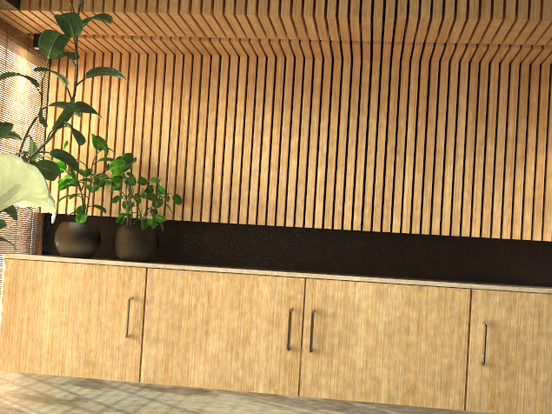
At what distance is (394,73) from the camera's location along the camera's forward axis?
6.44 meters

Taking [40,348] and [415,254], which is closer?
[40,348]

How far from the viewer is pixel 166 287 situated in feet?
19.4

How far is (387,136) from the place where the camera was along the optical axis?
6.61 metres

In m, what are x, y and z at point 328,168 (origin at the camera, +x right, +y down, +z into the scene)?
(0.43, -0.32, 6.45)

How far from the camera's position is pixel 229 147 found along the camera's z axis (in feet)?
21.5

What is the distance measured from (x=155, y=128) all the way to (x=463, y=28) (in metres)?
2.68

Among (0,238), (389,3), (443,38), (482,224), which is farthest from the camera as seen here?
(482,224)

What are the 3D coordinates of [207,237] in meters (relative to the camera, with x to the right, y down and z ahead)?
(-0.60, 0.27, 6.73)

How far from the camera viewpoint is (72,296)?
19.7 feet

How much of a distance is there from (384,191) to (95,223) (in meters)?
2.57

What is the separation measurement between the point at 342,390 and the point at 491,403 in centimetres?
108

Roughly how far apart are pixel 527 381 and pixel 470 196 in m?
1.55

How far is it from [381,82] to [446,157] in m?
0.88

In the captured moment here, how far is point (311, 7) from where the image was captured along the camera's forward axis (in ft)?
17.7

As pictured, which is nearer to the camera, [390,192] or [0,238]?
[0,238]

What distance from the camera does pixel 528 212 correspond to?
6229 mm

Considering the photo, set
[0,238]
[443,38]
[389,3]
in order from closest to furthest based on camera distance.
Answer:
[0,238], [389,3], [443,38]

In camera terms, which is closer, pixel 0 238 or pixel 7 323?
pixel 0 238

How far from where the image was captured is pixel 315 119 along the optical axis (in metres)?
6.49

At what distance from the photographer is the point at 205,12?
549cm

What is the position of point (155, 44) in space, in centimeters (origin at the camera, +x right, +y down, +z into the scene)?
(-100, -133, 639)

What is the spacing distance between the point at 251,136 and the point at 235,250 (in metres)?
1.00
